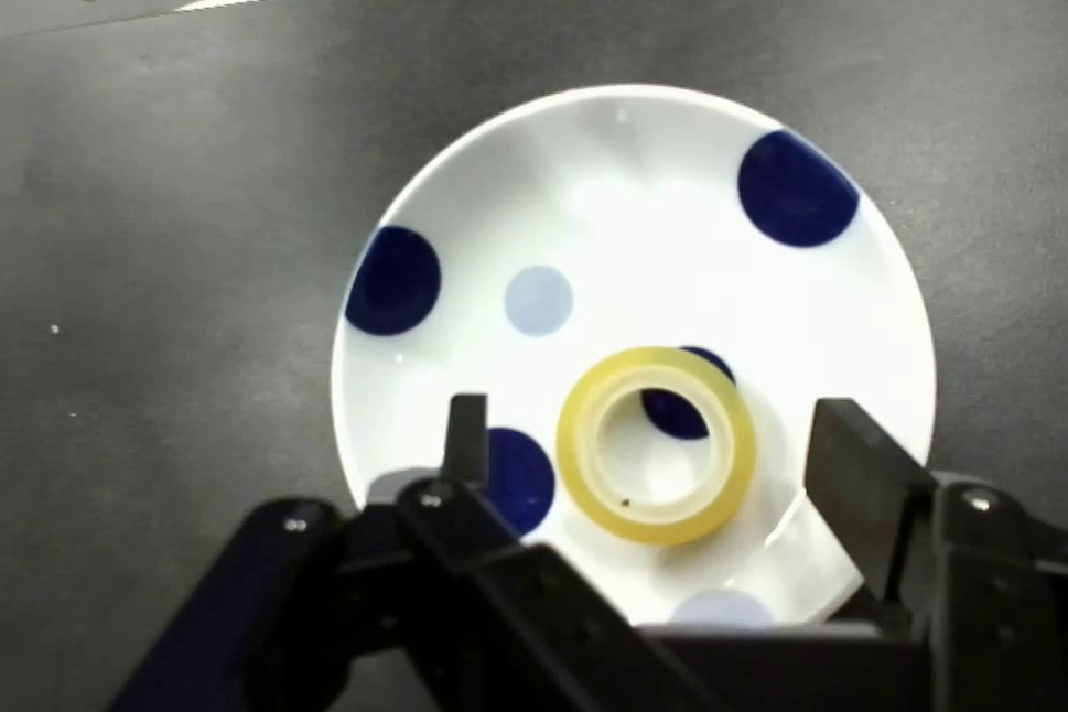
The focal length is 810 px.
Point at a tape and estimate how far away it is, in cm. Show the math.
Location: (676, 521)
Edge pixels: (656, 347), (656, 545)
Apparent size = 545 - 347 = 198 px
Actual size ≈ 4.7 cm
Depth = focal length × actual size / apparent size = 810 × 4.7 / 198 = 19.2 cm
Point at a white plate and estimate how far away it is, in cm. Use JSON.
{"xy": [626, 222], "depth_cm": 20.6}
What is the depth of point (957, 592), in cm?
9.3
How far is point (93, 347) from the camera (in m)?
0.258
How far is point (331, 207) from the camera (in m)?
0.238
